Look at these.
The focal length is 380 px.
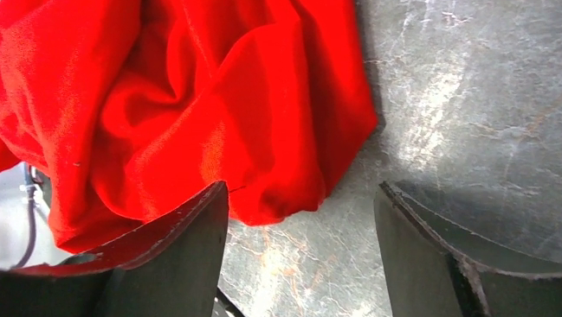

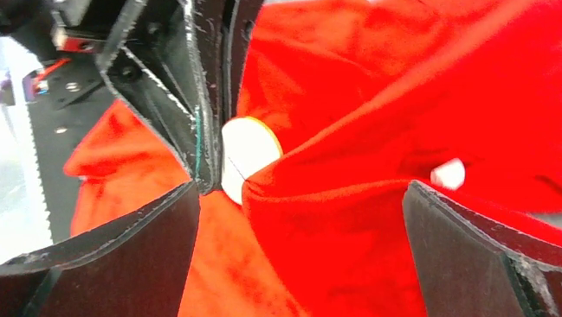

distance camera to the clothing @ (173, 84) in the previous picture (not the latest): 18.7 centimetres
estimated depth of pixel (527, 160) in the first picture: 11.5 centimetres
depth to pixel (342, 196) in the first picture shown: 16.8 centimetres
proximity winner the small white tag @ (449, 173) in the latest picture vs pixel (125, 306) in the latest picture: pixel (125, 306) in the latest picture
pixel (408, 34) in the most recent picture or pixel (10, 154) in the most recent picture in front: pixel (408, 34) in the most recent picture
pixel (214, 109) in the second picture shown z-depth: 17.4 centimetres
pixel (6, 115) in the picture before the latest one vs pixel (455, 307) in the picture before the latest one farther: pixel (6, 115) in the picture before the latest one
